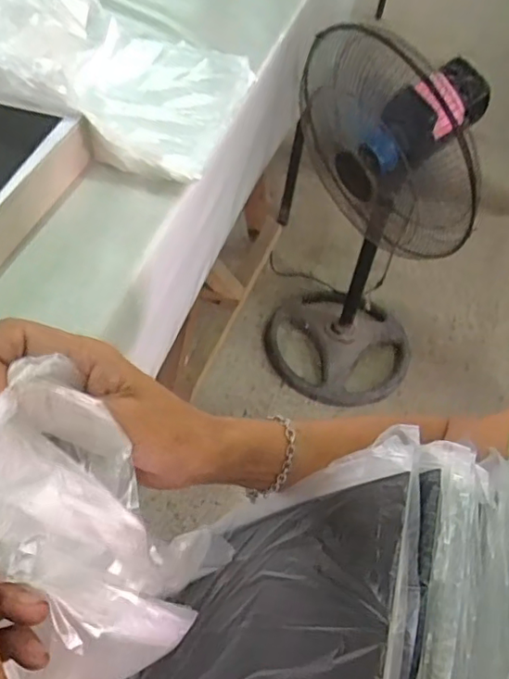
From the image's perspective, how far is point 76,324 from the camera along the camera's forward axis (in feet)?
1.771

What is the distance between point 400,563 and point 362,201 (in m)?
0.894

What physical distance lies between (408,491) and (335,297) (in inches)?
55.70

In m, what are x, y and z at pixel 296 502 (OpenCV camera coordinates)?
(0.026, 0.105, 0.356)

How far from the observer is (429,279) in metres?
1.641

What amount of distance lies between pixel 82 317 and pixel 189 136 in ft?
0.971

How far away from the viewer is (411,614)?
0.242 m

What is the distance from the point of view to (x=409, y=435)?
12.13 inches

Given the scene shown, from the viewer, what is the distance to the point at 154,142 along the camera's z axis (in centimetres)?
69.4

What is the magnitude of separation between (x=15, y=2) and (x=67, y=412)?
652 millimetres

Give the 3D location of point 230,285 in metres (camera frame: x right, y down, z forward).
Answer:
(-0.057, -0.116, 1.339)

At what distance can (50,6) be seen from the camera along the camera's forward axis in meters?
0.715

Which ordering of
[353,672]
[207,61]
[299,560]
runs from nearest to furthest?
[353,672], [299,560], [207,61]

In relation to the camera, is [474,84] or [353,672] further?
[474,84]

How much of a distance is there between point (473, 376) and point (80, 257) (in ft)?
3.882

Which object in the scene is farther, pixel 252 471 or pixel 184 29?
pixel 184 29

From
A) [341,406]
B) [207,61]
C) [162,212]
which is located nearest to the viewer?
[162,212]

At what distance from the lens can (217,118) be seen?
2.436ft

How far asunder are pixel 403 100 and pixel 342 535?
30.73 inches

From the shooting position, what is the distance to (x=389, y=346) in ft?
5.031

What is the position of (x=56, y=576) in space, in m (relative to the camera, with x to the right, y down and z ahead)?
(-0.078, 0.093, 0.212)

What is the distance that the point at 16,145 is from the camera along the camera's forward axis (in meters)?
0.659
